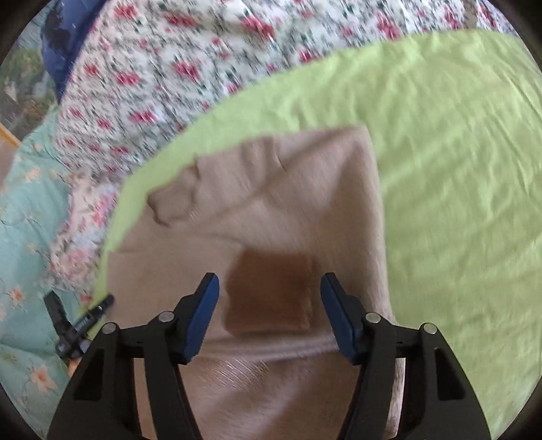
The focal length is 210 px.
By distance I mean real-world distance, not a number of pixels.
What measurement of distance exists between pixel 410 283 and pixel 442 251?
0.031 metres

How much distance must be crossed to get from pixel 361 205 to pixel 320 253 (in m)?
0.046

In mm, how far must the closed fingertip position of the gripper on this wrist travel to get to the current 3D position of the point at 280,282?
26

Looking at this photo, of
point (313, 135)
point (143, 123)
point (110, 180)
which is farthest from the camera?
point (110, 180)

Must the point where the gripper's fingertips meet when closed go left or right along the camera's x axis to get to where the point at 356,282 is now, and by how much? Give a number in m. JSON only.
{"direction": "right", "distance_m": 0.054}

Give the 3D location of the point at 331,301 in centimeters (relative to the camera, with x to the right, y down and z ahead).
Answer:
(3.0, 3.7, 9.1)

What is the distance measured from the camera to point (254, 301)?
156 millimetres

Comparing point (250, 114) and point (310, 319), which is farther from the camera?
point (250, 114)

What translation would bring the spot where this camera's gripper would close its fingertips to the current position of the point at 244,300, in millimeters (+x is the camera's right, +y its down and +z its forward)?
(-21, 27, 33)

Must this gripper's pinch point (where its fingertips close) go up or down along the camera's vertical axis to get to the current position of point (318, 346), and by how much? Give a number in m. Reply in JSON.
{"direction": "down", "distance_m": 0.044}

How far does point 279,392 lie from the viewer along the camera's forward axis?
11.8cm

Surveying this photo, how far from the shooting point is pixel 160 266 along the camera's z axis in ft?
0.842

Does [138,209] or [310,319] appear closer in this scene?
[310,319]

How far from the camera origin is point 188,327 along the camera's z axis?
0.231 ft

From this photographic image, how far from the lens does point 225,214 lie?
0.219 m

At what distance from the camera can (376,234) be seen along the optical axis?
0.123 meters

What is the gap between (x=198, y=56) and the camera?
9.46 inches

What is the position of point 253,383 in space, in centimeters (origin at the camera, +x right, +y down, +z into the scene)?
(-1.2, 13.1, 13.4)

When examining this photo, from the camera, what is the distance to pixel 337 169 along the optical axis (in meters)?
0.158

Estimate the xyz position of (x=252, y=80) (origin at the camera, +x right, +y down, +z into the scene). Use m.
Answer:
(-0.028, -0.241, 0.289)

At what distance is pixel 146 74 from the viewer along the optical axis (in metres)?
0.249

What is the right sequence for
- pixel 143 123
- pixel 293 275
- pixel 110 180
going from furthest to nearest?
pixel 110 180 → pixel 143 123 → pixel 293 275

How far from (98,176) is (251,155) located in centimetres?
60.8

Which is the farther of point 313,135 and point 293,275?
point 313,135

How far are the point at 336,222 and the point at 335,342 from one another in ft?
0.282

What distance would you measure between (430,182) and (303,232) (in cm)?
11.2

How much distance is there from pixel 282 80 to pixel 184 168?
19.9 cm
